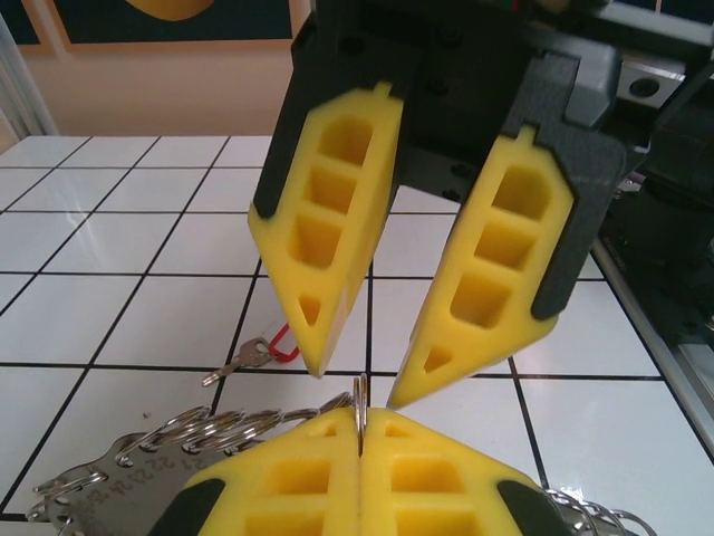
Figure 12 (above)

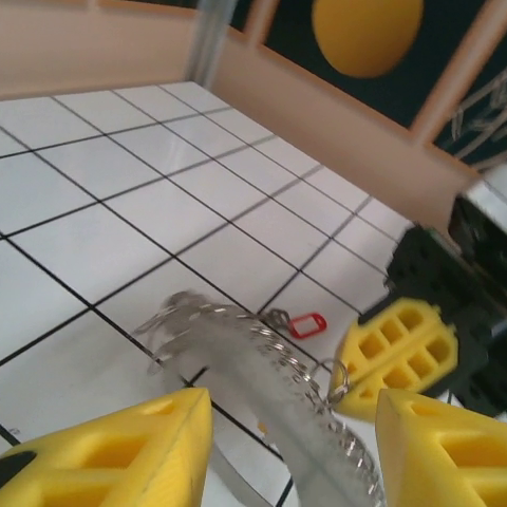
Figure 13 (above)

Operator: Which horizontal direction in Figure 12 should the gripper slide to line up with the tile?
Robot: right
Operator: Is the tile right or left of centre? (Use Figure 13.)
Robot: left
